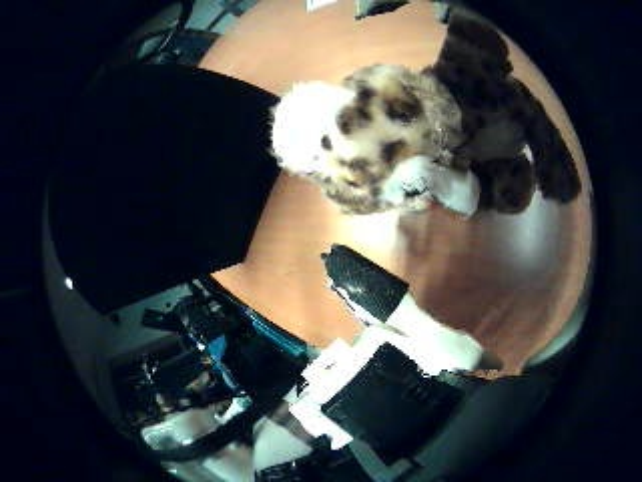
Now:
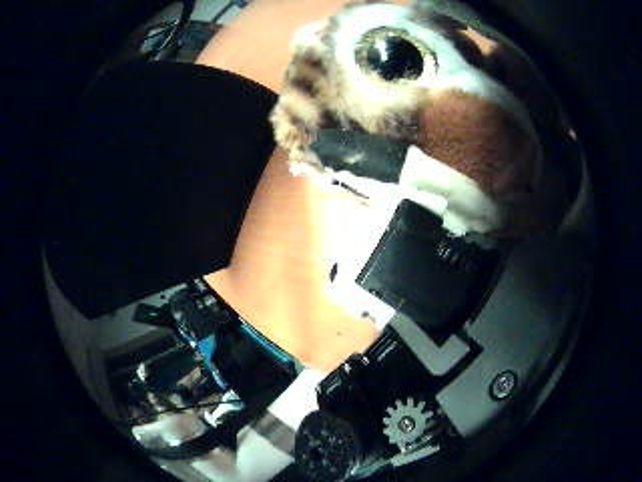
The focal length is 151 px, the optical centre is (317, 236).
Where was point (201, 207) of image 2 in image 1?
[226, 206]
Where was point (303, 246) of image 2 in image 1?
[318, 236]
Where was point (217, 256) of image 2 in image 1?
[232, 255]
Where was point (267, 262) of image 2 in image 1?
[284, 254]
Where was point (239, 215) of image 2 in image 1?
[257, 214]
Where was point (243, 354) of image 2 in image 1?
[255, 354]
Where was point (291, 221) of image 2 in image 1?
[306, 216]
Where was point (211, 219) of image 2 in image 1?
[233, 217]
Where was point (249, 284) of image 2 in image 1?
[265, 278]
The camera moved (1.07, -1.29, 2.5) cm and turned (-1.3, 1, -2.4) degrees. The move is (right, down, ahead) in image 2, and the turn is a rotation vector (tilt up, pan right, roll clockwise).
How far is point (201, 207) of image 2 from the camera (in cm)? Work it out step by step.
Same point in image 1: (226, 206)
Lens distortion: too large to triangulate
Depth by eye: about 12.3 cm
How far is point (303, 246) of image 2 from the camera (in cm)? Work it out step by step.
Same point in image 1: (318, 236)
Lens distortion: small
With the camera's turn undone = (318, 236) rotated by (1.3, -1, 2.4) degrees = (315, 233)
Parallax in y = 233 - 246 = -13 px
Pixels from centre = 233 - 236 = -3 px
Depth = (focal length * move down - pixels from centre * move ahead) / parallax = (151 * (-1.29) - (-3) * 2.5) / (-13) = (-194.79 - (-7.5)) / (-13) = -187.29 / (-13) = 14.4 cm
